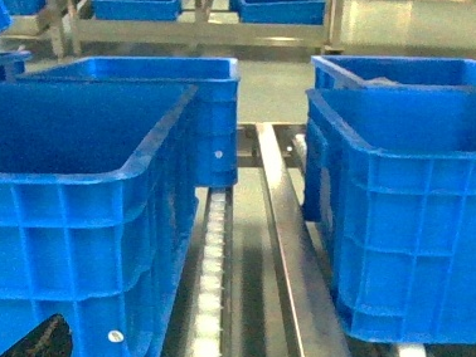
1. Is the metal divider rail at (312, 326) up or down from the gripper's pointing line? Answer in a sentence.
For pointing at the metal divider rail at (312, 326), the required vertical shift in gripper coordinates is down.
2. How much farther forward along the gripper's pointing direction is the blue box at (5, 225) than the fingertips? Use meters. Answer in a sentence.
The gripper's remaining advance to be level with the blue box at (5, 225) is 0.171 meters.
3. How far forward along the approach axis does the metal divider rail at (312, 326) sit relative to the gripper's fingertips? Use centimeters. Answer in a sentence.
The along-axis distance from the fingertips to the metal divider rail at (312, 326) works out to 22.7 centimeters.
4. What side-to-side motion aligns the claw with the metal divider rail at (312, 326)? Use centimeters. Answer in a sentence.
Laterally, the metal divider rail at (312, 326) lies away from the gripper tips by 4.9 centimeters to the right.
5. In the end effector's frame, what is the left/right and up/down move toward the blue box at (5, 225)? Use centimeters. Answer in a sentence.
The sideways and vertical offset from the gripper's axis to the blue box at (5, 225) is 14.1 centimeters to the left and 7.8 centimeters down.
